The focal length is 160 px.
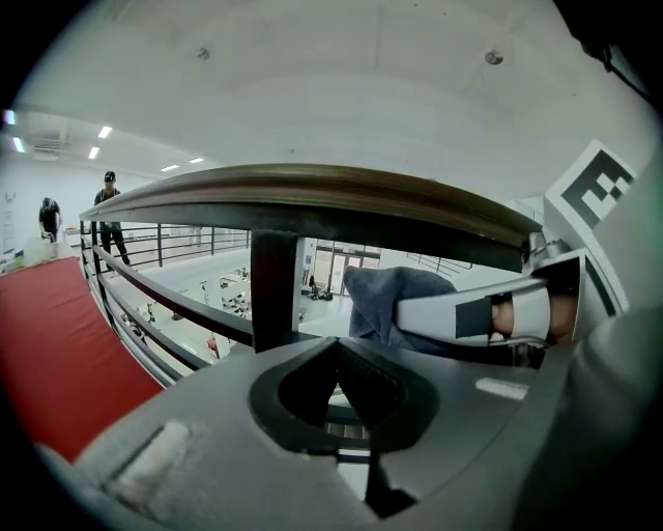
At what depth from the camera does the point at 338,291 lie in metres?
8.379

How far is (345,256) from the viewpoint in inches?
317.99

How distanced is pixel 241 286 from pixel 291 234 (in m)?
5.274

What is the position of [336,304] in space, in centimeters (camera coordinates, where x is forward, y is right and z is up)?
(773.2, 4.9, -216.3)

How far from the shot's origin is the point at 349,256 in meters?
8.083

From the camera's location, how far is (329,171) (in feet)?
0.443

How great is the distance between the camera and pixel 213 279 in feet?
9.857

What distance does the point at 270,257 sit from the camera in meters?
0.168

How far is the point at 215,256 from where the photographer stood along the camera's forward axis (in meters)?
2.985

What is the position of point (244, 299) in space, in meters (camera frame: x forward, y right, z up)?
(4.424, -2.801, -1.175)

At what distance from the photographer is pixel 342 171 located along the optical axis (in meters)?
0.134

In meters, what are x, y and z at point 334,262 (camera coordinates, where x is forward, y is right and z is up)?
(8.162, -0.057, -0.076)

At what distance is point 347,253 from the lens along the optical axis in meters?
8.070
